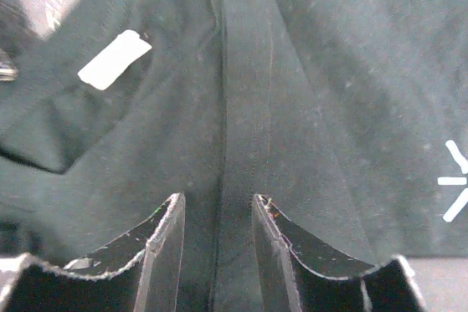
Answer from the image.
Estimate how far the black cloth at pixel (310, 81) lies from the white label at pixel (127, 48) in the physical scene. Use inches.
4 in.
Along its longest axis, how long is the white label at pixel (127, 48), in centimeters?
3 cm.
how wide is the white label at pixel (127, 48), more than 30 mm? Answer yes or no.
No.
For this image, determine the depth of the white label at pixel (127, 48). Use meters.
0.16 m.
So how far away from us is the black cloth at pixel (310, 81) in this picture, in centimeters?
17 cm.
